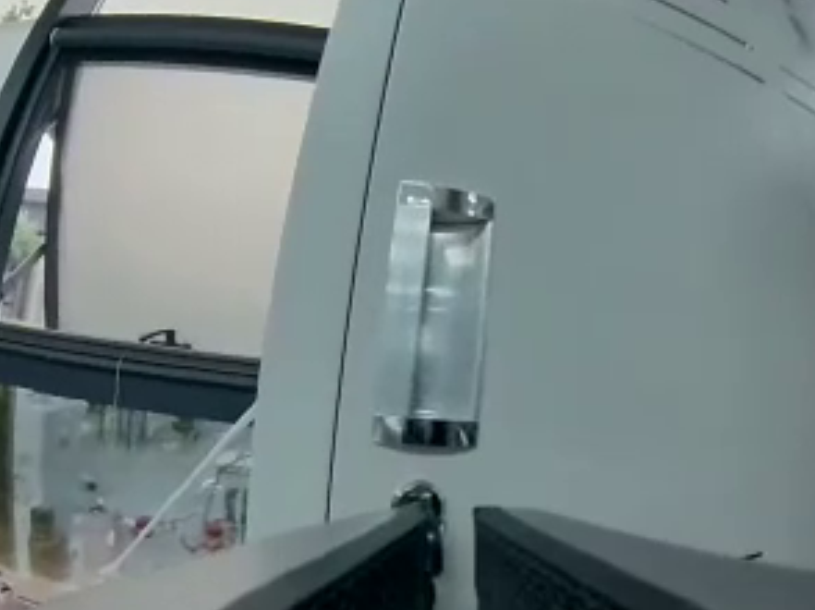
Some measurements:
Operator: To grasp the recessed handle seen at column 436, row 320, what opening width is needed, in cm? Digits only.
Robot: 4.3
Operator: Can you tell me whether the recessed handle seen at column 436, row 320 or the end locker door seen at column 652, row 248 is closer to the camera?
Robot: recessed handle
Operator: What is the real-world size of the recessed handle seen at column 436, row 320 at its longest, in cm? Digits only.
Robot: 11.0
